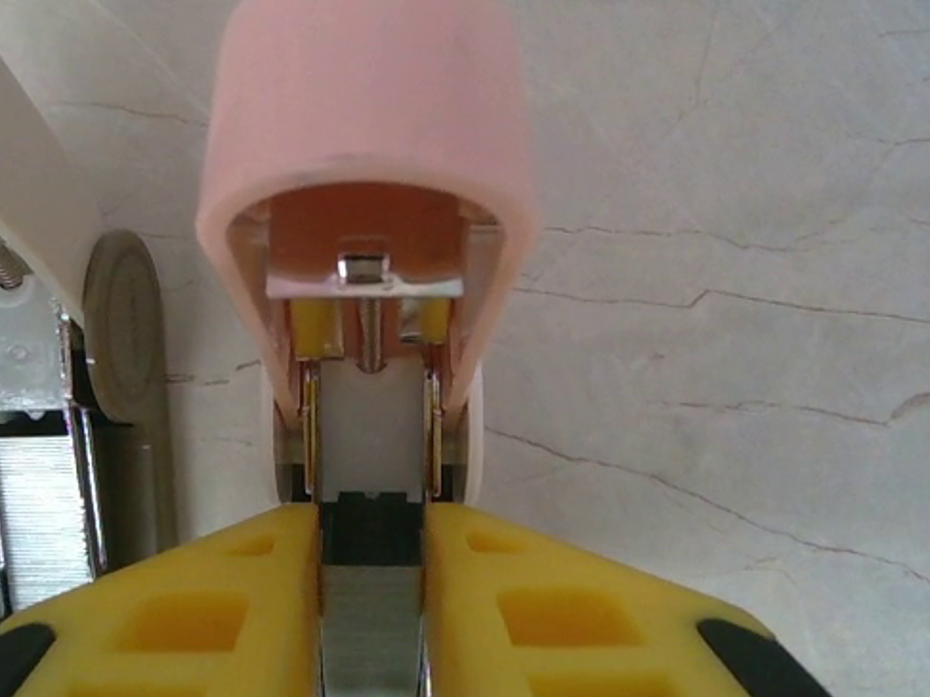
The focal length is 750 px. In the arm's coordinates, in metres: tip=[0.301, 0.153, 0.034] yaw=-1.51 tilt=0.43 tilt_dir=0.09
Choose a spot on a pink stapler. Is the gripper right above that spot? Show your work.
Pink stapler: at (367, 69)
Going straight down, the gripper lands at: (369, 535)
Error right in the picture ≈ 0.001 m
Error up in the picture ≈ 0.047 m
Picture right, in the arm's axes = (cos(yaw), sin(yaw)) = (cos(-1.51), sin(-1.51)) = (0.061, -0.998)
Picture up, in the arm's axes = (-sin(yaw), cos(yaw)) = (0.998, 0.061)
Move = error right × picture right + error up × picture up = 0.001 × (0.061, -0.998) + 0.047 × (0.998, 0.061) = (0.047, 0.002) m
Goal = tip + move = (0.301, 0.153) + (0.047, 0.002) = (0.348, 0.155) m
Length of the move = √(0.047² + 0.002²) = 0.047 m
Lined up (within 0.02 m)? 0.047 ≥ 0.02, so no
